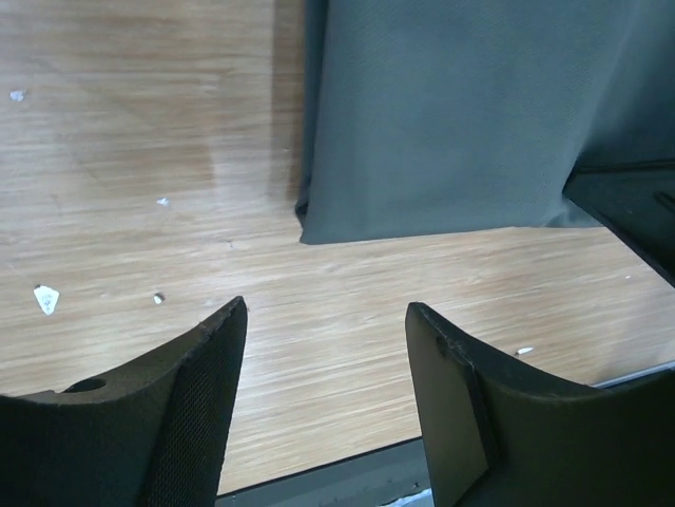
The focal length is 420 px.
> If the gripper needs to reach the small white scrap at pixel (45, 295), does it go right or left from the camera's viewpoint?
left
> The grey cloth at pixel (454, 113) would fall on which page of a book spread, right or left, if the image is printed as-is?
right
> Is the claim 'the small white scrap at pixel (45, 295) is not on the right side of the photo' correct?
yes
